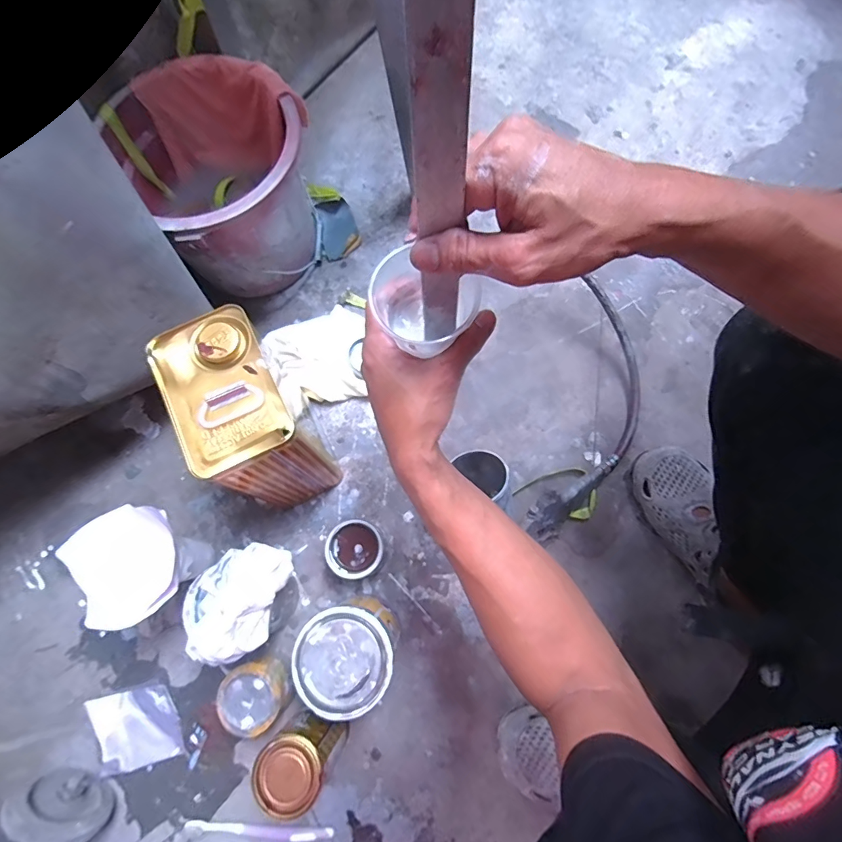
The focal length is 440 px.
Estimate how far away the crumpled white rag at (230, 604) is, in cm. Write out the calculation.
Endpoints: (233, 548), (233, 663)
Real size ~ 13.1 cm
Size in the image = 663 - 548 = 115 px
Distance = focal length * real size / size in the image = 440 * 13.1 / 115 = 50.1 cm
